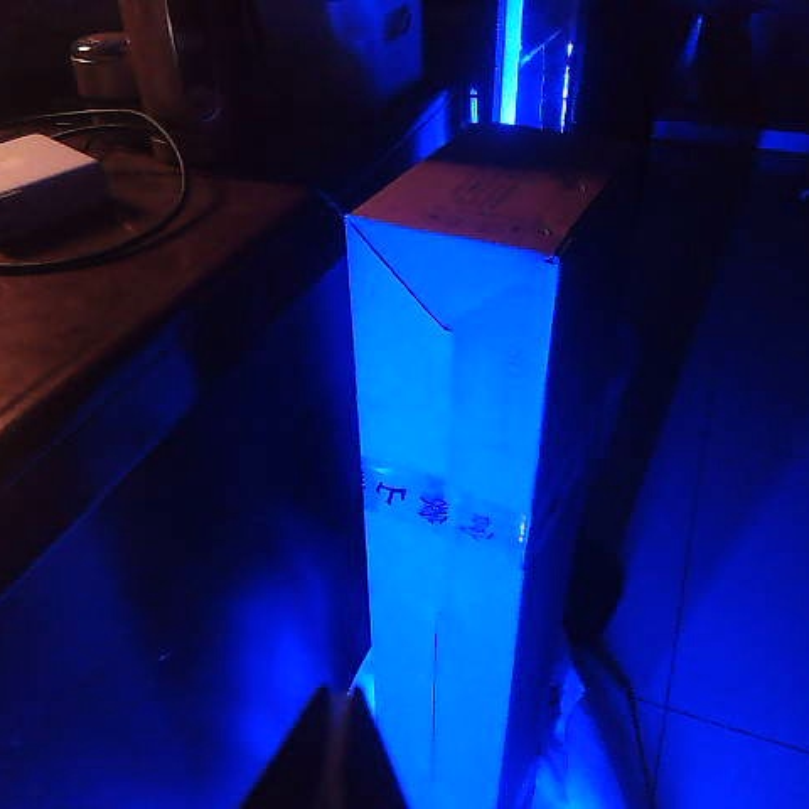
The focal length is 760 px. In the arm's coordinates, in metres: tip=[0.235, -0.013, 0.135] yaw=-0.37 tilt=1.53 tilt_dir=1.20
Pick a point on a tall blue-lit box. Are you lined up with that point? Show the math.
Tall blue-lit box: pixel (460, 506)
Going straight down, the gripper lands: below the picture
Gap right in the picture ≈ 0.026 m
Gap up in the picture ≈ 0.293 m
Picture right, in the arm's axes = (cos(yaw), sin(yaw)) = (cos(-0.37), sin(-0.37)) = (0.932, -0.362)
Picture up, in the arm's axes = (-sin(yaw), cos(yaw)) = (0.362, 0.932)
Move = gap right × picture right + gap up × picture up = 0.026 × (0.932, -0.362) + 0.293 × (0.362, 0.932) = (0.130, 0.264) m
Target = tip + move = (0.235, -0.013) + (0.130, 0.264) = (0.365, 0.251) m
Length of the move = √(0.130² + 0.264²) = 0.294 m
Lined up (within 0.02 m)? 0.294 ≥ 0.02, so no
